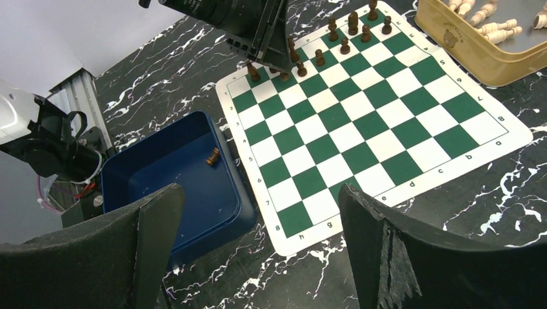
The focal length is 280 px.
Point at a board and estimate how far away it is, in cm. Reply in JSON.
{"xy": [386, 123], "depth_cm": 38.0}
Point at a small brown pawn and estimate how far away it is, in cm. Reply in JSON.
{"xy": [386, 29], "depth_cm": 44.8}
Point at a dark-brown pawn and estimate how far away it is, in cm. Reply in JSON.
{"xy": [365, 37], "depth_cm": 45.2}
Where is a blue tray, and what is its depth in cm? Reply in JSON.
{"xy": [162, 161], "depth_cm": 46.3}
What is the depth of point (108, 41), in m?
0.647
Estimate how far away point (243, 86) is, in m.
0.488
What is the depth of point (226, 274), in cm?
35.1
